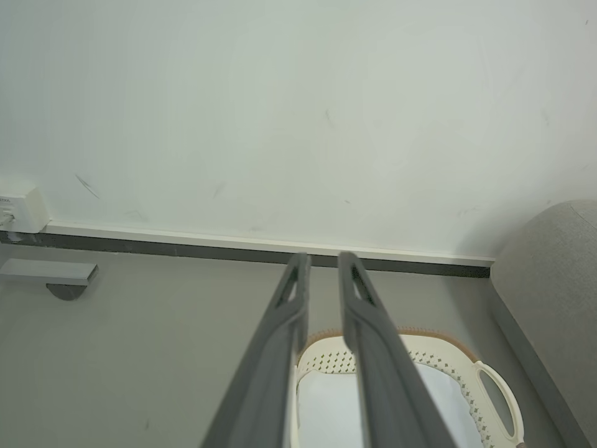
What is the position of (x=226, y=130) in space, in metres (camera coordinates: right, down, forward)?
(-0.135, -0.177, 0.592)

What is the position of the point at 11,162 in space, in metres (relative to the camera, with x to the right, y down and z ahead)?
(-0.577, -0.123, 0.626)

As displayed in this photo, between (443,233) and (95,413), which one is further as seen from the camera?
(443,233)

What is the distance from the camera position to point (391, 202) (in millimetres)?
689

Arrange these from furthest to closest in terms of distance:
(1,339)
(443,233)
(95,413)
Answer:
(443,233) → (1,339) → (95,413)

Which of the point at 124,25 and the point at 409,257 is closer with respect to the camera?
the point at 124,25

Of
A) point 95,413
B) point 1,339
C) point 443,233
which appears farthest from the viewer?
point 443,233

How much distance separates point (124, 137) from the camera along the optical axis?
59.9cm

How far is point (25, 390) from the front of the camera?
486 millimetres

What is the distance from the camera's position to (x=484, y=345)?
64.4 cm

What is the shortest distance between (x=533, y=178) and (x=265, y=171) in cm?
60.0

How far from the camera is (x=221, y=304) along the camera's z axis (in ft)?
2.184

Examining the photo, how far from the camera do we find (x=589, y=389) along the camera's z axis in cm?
40.8

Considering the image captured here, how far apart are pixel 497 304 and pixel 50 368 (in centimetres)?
88.1

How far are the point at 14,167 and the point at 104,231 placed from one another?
0.671ft

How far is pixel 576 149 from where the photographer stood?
1.992 ft

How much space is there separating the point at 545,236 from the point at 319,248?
470 mm

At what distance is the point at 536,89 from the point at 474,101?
0.119 metres

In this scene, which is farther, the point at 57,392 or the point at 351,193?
the point at 351,193

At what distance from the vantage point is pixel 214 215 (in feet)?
2.316

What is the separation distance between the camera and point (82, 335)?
0.575 m

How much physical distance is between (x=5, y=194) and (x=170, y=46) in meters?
0.456

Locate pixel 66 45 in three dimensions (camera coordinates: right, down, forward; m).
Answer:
(-0.377, -0.291, 0.508)
